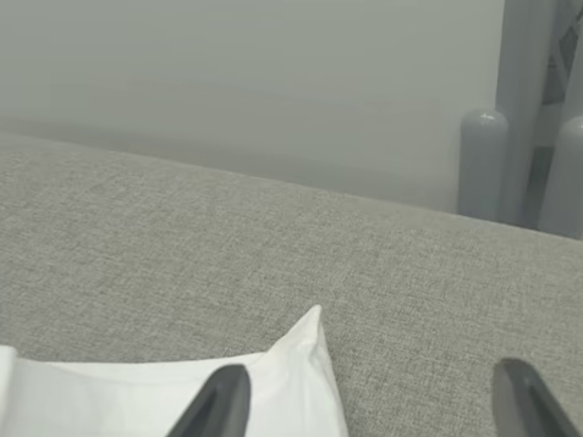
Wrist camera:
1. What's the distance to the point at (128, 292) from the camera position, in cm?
approx. 22.9 centimeters
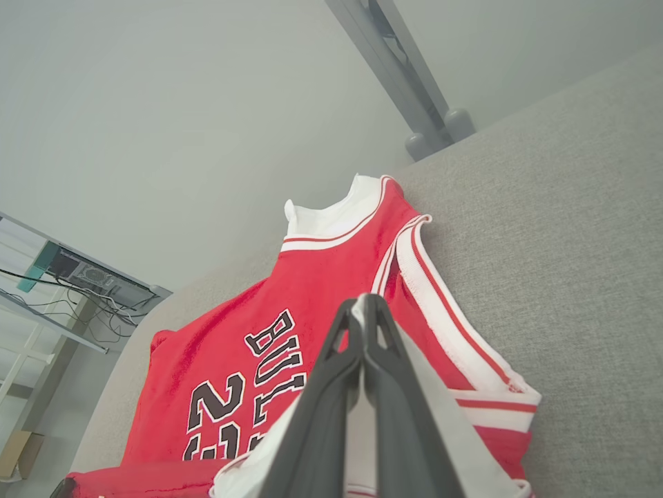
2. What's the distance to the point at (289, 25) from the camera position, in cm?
approx. 49.7 centimeters
